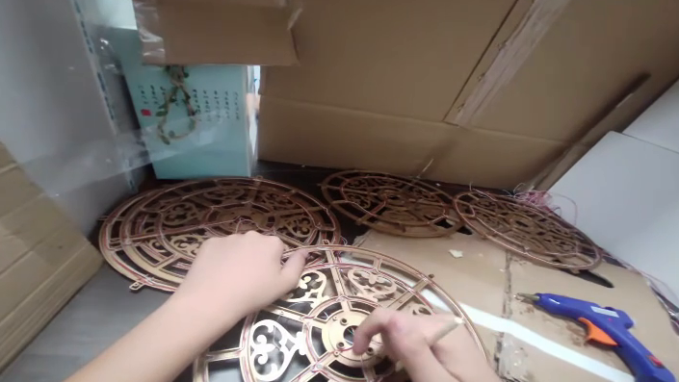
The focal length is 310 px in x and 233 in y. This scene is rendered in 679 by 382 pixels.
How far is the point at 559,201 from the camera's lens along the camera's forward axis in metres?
0.653

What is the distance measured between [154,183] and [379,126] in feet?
1.328

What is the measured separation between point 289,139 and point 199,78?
8.53 inches

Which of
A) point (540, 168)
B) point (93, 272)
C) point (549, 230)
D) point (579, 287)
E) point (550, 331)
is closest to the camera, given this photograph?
point (93, 272)

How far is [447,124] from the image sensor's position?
0.561 m

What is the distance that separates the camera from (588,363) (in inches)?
11.77

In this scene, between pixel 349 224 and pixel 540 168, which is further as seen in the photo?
pixel 540 168

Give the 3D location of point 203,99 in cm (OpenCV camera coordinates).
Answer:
(-17.8, -15.9, 41.0)

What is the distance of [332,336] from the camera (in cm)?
26.8

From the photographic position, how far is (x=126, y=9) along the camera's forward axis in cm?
34.2

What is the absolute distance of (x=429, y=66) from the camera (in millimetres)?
473

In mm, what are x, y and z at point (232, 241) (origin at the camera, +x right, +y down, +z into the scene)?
(-99, 63, 284)

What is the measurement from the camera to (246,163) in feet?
1.623

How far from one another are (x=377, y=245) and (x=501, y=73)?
40.0 centimetres

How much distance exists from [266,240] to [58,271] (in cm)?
17.2

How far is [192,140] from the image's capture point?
0.436 metres

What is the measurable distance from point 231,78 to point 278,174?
0.709 ft

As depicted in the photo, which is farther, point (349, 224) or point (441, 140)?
point (441, 140)

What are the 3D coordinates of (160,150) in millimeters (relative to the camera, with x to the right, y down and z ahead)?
(-232, -70, 402)

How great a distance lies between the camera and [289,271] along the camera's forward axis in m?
0.295

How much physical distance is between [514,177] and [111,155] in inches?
27.91

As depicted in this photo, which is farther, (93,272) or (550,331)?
(550,331)

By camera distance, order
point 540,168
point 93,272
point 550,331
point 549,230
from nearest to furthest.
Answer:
1. point 93,272
2. point 550,331
3. point 549,230
4. point 540,168
